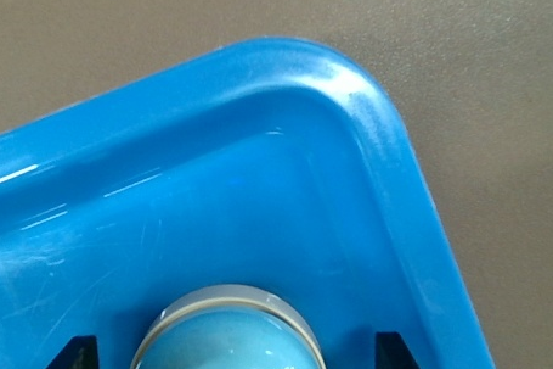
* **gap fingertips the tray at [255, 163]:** 6cm
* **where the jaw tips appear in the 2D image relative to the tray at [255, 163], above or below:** below
